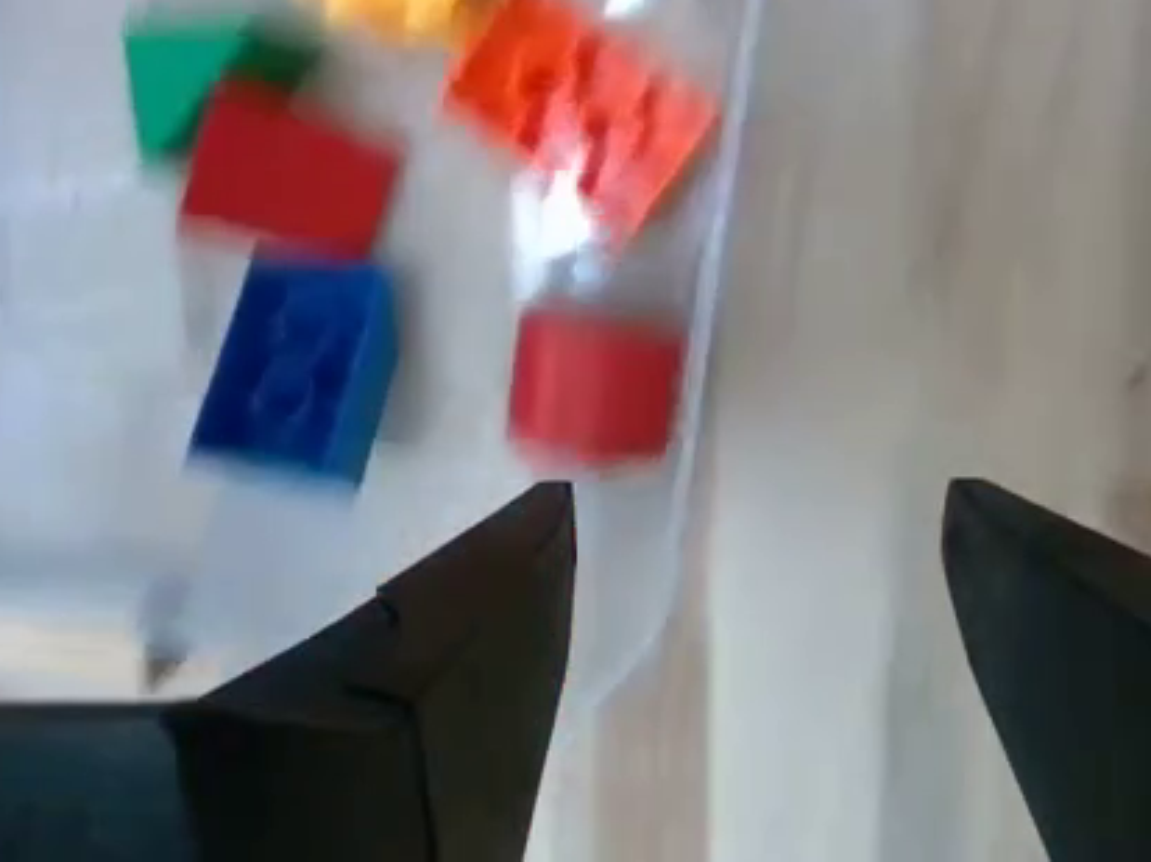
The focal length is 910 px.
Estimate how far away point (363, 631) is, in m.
0.068
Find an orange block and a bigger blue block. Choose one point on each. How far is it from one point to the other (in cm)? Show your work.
Orange block: pixel (564, 90), depth ≈ 18.2 cm
Bigger blue block: pixel (305, 369), depth ≈ 19.7 cm
Gap across the image ≈ 8.1 cm
Depth gap = 19.7 - 18.2 = 1.5 cm
Distance = √(gap across the image² + depth gap²) = √(8.1² + 1.5²) = 8.2 cm
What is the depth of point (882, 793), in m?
0.228
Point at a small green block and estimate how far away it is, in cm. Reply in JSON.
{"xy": [185, 51], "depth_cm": 18.1}
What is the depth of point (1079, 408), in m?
0.205
